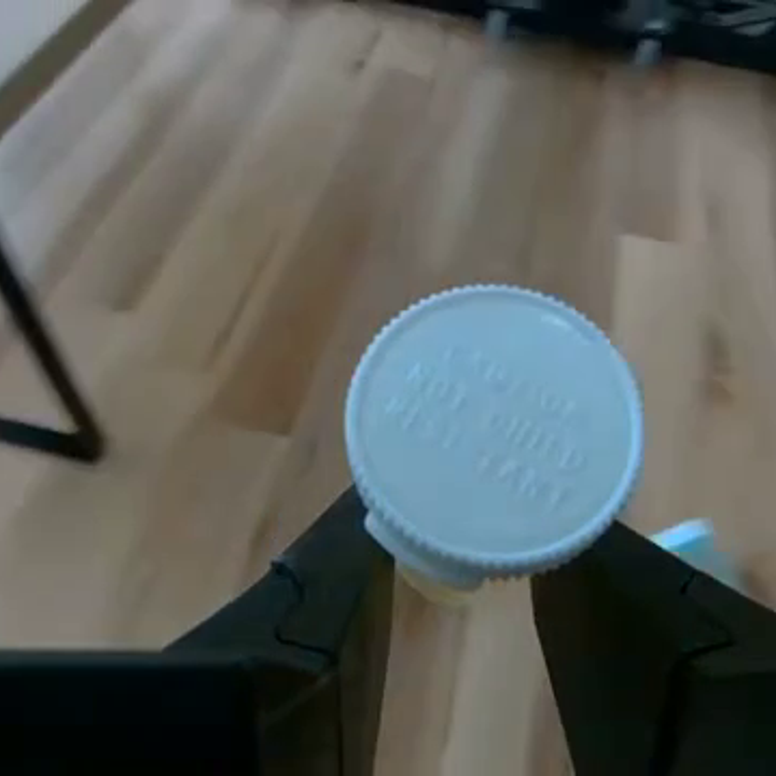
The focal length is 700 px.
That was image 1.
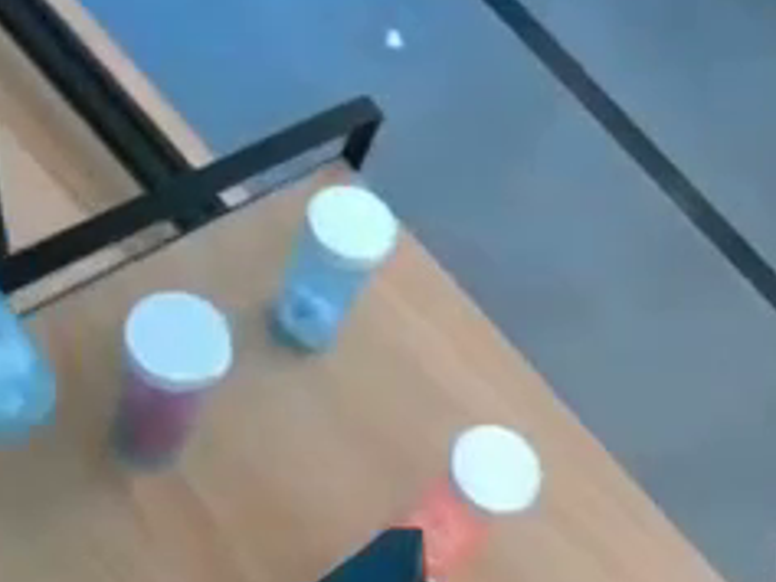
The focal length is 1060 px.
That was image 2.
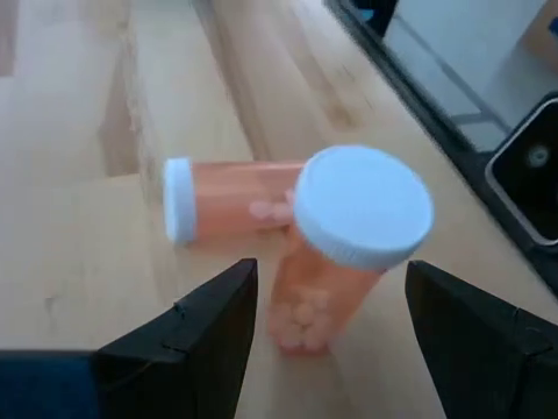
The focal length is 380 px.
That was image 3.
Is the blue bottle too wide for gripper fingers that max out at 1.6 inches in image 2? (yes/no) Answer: No.
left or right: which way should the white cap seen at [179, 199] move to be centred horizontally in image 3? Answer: Right.
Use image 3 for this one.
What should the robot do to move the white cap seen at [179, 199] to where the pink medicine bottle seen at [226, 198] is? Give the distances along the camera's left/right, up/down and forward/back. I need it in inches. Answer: Right by 0.5 inches, up by 0.0 inches, forward by 0.3 inches.
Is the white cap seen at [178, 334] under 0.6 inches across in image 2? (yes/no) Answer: No.
